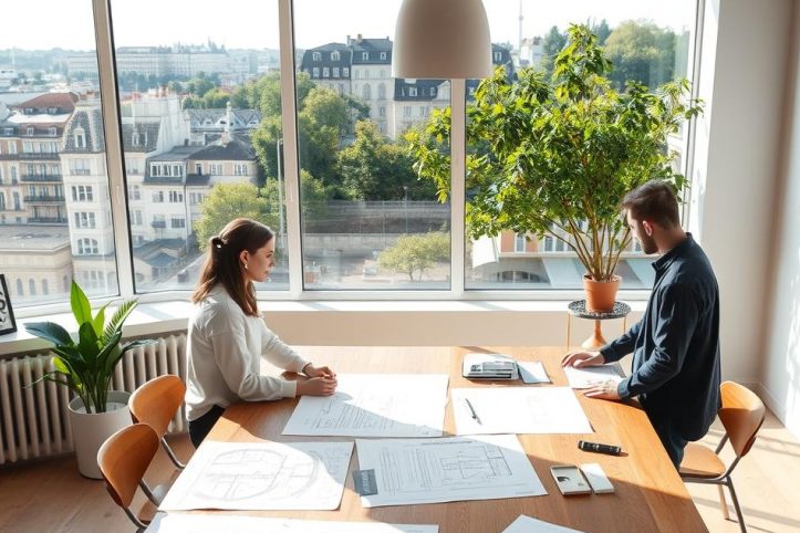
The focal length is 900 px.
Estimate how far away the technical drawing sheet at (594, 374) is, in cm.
328.3
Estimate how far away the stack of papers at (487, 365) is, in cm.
329.1
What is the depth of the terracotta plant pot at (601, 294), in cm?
447.7
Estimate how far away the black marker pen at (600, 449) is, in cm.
261.1
